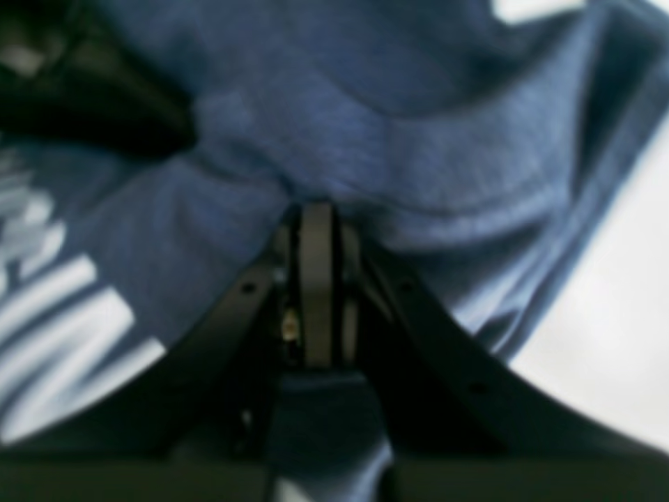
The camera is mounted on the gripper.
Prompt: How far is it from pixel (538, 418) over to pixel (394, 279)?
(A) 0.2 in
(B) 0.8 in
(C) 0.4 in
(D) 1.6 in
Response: (D) 1.6 in

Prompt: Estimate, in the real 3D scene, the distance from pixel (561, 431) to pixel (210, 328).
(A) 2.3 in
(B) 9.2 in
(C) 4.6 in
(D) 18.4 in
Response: (A) 2.3 in

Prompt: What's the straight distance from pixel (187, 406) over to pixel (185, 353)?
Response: 0.5 in

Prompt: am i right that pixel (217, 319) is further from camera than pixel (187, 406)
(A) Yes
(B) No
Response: (A) Yes

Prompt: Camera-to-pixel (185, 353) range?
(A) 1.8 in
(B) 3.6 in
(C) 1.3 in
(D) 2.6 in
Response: (D) 2.6 in

